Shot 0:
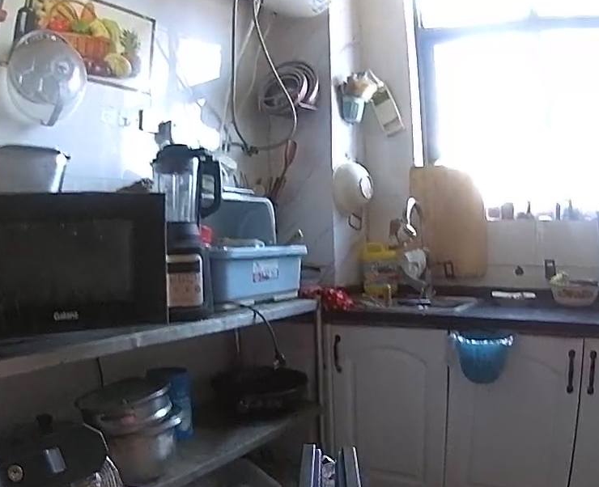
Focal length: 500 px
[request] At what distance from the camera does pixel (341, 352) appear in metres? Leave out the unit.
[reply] 1.62
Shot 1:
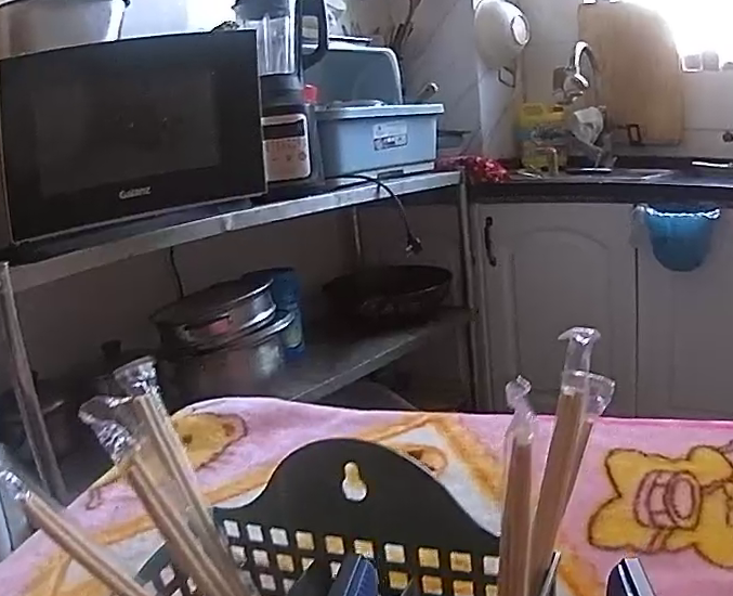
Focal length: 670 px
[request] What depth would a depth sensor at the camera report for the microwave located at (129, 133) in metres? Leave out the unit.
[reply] 0.89
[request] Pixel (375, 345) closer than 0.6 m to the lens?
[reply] nope
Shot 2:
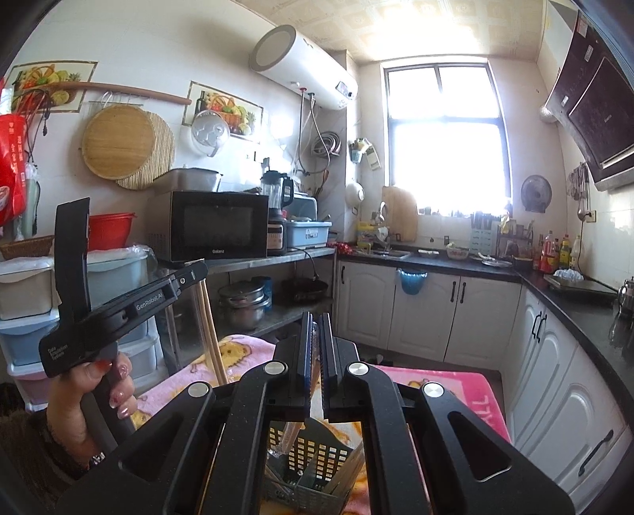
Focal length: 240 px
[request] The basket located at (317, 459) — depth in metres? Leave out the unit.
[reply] 0.25
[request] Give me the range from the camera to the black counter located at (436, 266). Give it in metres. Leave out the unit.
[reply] 1.33
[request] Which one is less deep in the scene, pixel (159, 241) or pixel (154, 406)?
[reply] pixel (154, 406)
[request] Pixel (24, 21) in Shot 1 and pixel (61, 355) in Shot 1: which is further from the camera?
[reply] pixel (61, 355) in Shot 1
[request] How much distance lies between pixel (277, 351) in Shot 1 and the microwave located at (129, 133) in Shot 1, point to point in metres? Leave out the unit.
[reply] 0.49
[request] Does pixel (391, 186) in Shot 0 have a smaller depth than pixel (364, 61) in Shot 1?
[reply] nope
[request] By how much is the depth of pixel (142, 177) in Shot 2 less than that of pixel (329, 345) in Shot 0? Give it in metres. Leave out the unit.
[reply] 0.77
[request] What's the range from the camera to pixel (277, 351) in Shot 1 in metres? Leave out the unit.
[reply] 1.20
